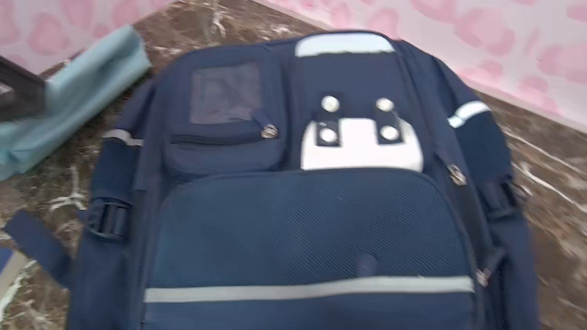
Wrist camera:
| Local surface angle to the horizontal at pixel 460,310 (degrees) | 3 |
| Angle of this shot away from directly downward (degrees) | 41 |
